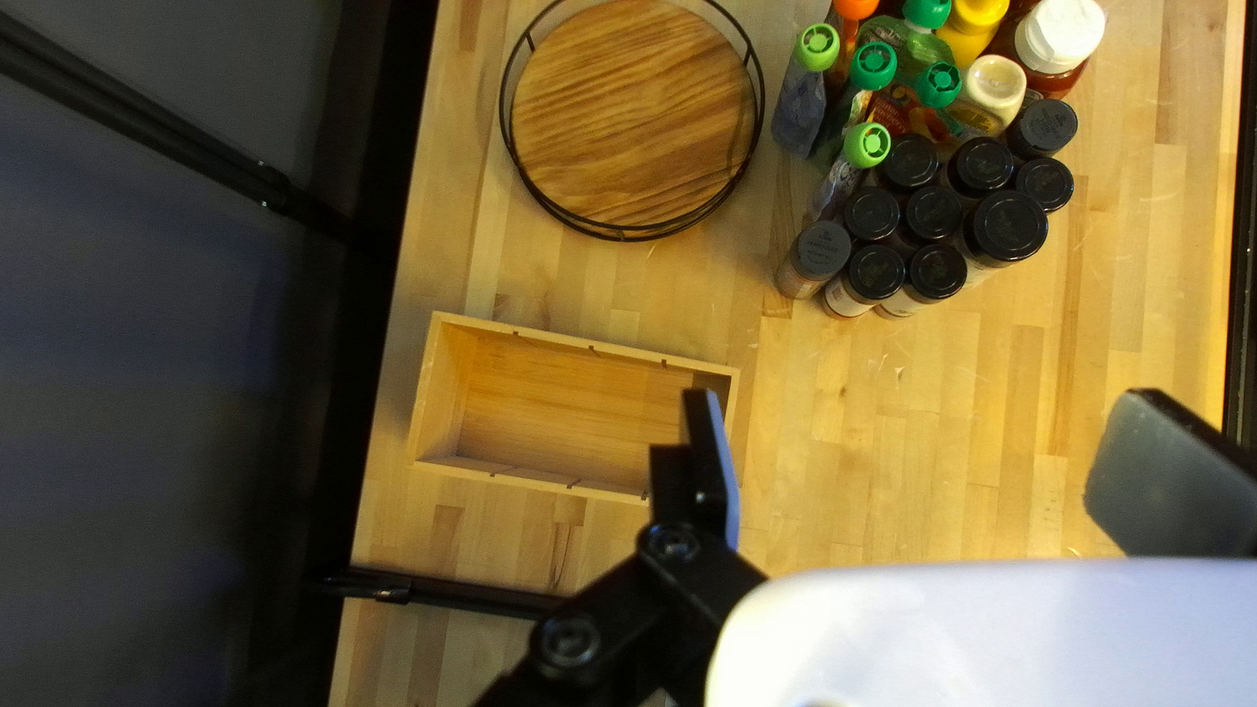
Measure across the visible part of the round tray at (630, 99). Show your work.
Real size ≈ 24.8 cm
Edge pixels: (500, 120), (763, 120)
Size in the image = 763 - 500 = 263 px
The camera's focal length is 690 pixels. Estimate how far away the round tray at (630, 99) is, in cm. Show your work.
Distance from the camera = focal length · real size / size in the image = 690 · 24.8 / 263 = 65.1 cm
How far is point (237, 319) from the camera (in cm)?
67.8
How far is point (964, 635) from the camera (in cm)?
7.2
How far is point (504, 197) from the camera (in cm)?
66.9
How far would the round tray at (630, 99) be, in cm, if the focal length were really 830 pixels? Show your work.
Distance from the camera = focal length · real size / size in the image = 830 · 24.8 / 263 = 78.3 cm
